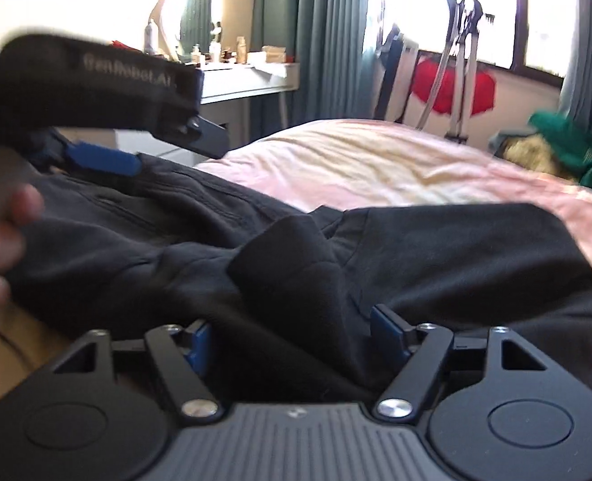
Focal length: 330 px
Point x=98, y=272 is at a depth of 0.185 metres.
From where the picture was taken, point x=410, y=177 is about 0.523 metres away.
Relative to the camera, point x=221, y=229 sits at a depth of 0.263 metres.
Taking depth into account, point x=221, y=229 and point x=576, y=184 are 1.494 metres apart.
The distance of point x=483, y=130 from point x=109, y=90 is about 1.854 metres.
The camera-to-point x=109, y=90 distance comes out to 0.106 metres.
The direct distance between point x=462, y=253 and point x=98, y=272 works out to 0.244 metres.
